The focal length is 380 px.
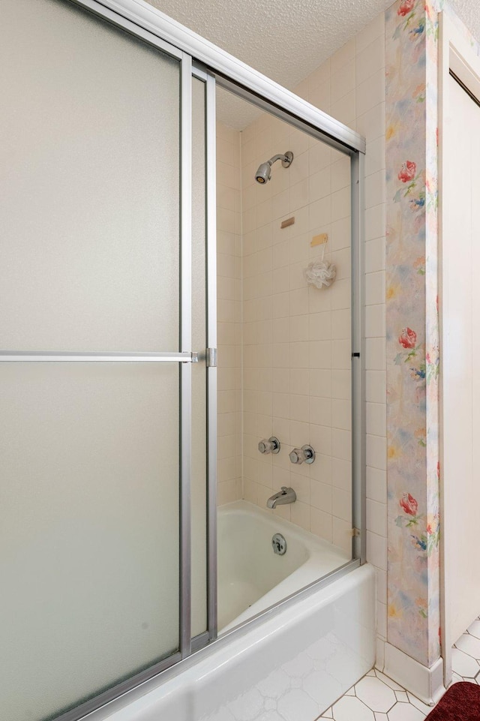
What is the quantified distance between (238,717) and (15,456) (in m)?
0.90

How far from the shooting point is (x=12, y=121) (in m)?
0.72

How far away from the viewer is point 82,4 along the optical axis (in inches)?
31.7

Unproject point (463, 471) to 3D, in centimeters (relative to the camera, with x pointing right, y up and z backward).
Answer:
(88, -44, -150)

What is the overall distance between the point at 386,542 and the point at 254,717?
679 mm

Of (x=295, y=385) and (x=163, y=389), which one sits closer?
(x=163, y=389)

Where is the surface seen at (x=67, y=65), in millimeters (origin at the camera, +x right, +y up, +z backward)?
(-359, 613, -793)

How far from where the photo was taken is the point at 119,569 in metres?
0.86

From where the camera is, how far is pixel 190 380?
3.14 ft

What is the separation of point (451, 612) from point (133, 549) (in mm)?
1194

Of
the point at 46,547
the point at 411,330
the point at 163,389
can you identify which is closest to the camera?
the point at 46,547

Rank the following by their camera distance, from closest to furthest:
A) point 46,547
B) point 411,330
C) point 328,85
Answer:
1. point 46,547
2. point 411,330
3. point 328,85

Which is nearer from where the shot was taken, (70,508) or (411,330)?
(70,508)

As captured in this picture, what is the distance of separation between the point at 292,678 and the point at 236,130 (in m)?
2.49

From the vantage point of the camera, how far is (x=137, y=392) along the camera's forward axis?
0.89m

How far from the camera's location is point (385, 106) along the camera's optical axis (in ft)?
4.58

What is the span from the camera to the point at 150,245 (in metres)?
0.91

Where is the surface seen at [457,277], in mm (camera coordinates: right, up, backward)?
(830, 318, -1459)

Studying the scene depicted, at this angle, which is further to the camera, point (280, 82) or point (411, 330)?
point (280, 82)

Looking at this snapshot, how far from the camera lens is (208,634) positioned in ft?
3.27

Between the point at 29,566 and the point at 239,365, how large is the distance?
1544 millimetres

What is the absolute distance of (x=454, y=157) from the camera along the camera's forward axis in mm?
1475

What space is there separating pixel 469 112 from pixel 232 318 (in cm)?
140
